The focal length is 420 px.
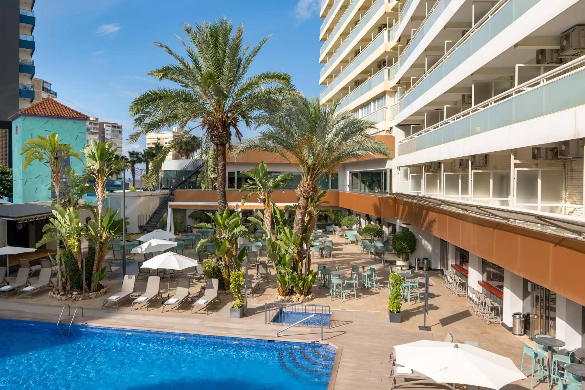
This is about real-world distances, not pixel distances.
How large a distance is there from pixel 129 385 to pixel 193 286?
882 centimetres

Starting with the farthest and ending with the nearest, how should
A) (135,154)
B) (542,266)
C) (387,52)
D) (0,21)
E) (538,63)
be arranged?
(135,154) → (0,21) → (387,52) → (538,63) → (542,266)

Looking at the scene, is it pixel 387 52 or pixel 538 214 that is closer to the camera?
pixel 538 214

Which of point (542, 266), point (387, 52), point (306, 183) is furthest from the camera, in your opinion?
point (387, 52)

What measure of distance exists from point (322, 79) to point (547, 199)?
40557 mm

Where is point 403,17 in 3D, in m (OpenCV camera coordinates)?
(6.85, -11.01, 26.09)

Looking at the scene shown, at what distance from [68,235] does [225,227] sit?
6.81 meters

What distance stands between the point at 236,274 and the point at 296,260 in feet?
10.9

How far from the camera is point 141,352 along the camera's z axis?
13.6m

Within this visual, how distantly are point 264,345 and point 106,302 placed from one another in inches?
318

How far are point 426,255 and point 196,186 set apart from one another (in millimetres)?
20798

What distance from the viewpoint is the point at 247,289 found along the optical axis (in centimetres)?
1936

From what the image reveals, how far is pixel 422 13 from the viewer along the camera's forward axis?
23.9 metres

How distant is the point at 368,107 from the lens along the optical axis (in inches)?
1359

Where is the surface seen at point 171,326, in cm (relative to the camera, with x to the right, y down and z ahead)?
(-430, 470, 1502)

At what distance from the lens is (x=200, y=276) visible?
21656 millimetres

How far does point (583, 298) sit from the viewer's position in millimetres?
8039

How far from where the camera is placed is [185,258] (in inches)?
739

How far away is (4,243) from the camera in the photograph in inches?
906

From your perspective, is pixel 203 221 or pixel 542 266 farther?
pixel 203 221

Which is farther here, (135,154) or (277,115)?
(135,154)

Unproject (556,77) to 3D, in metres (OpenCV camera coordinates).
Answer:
(7.78, -3.47, 12.41)

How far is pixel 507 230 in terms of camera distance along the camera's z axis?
11.8 meters
